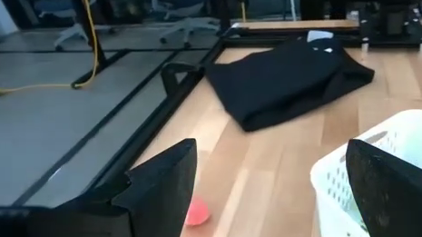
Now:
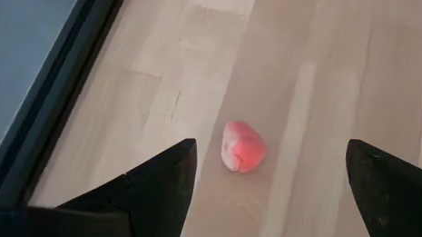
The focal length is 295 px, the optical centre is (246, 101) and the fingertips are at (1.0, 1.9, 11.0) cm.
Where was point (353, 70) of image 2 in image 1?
[271, 170]
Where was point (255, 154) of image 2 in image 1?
[203, 215]
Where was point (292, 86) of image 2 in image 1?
[233, 182]
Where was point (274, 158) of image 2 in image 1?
[217, 219]
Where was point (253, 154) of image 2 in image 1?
[202, 215]
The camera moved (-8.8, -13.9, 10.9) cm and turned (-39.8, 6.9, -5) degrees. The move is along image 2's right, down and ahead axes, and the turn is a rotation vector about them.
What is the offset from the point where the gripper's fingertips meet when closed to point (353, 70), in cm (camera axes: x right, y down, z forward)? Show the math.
Same point in image 1: (271, 170)
Lens distortion: small
With the camera's turn undone = (271, 170) rotated by (39.8, -6.9, 5) degrees = (238, -46)
Disparity in y = -46 − 70 = -116 px
Pixels from centre = -46 − 101 = -147 px
Depth = (focal length × move down − pixels from centre × move ahead) / disparity = (295 × (-13.9) − (-147) × 10.9) / (-116) = (-4100.5 − (-1602.3)) / (-116) = -2498.2 / (-116) = 21.5 cm
Right of the camera = (x − centre x) × depth / focal length = (353 − 246) × 21.5 / 295 = 7.8 cm
Down from the camera = (y − centre y) × depth / focal length = (70 − 101) × 21.5 / 295 = -2.3 cm
From the fingertips = (right, down, depth) − fingertips = (7.8, -2.3, 21.5) − (1.0, 1.9, 11.0) = (6.8, -4.2, 10.5) cm
Between the fingers? no
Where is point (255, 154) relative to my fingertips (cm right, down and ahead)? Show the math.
Same point in image 1: (203, 215)
Lens distortion: small
With the camera's turn undone = (203, 215) rotated by (39.8, -6.9, 5) degrees = (165, -5)
Disparity in y = -5 − 154 = -159 px
Pixels from centre = -5 − 101 = -106 px
Depth = (focal length × move down − pixels from centre × move ahead) / disparity = (295 × (-13.9) − (-106) × 10.9) / (-159) = (-4100.5 − (-1155.4)) / (-159) = -2945.1 / (-159) = 18.5 cm
Right of the camera = (x − centre x) × depth / focal length = (255 − 246) × 18.5 / 295 = 0.6 cm
Down from the camera = (y − centre y) × depth / focal length = (154 − 101) × 18.5 / 295 = 3.3 cm
From the fingertips = (right, down, depth) − fingertips = (0.6, 3.3, 18.5) − (1.0, 1.9, 11.0) = (-0.4, 1.4, 7.5) cm
Between the fingers? no
